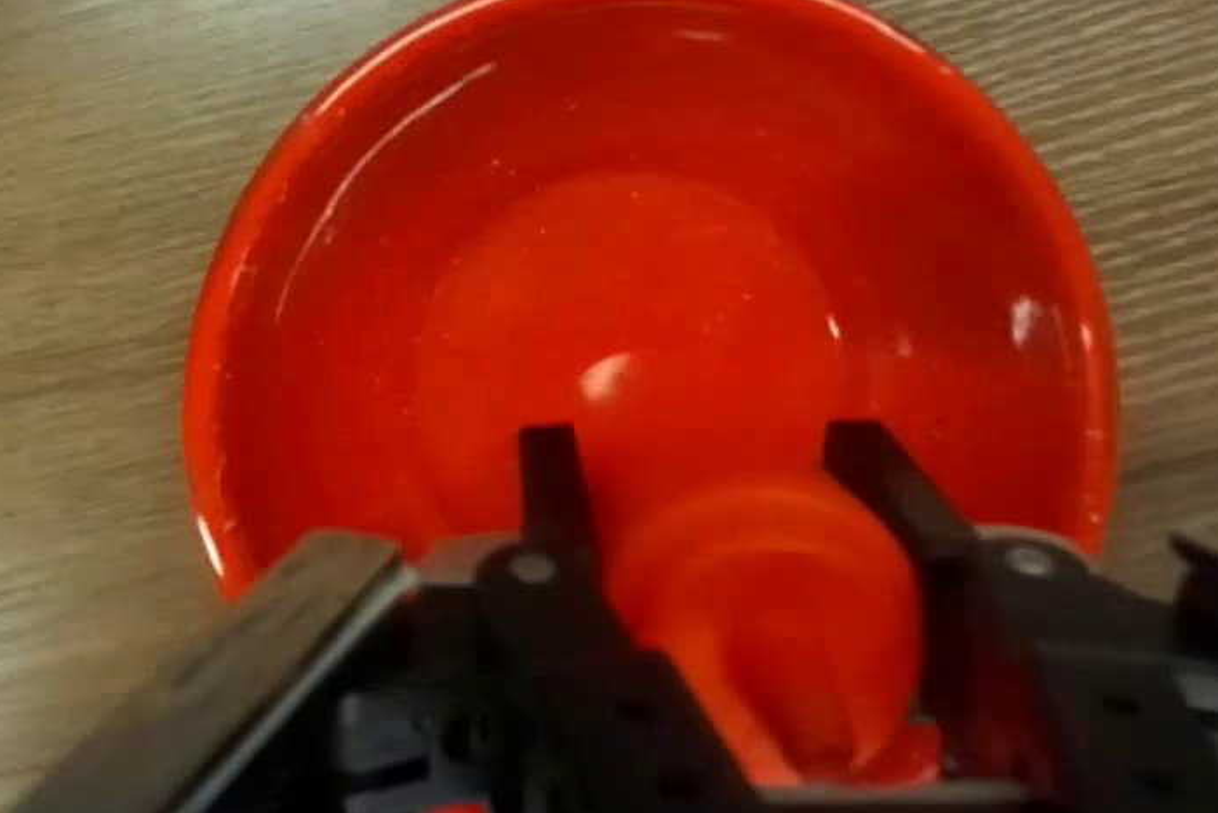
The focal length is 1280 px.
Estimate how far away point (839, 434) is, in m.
0.168
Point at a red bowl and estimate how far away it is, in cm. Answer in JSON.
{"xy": [622, 268], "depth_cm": 27.1}
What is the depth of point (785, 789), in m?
0.093
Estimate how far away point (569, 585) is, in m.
0.121
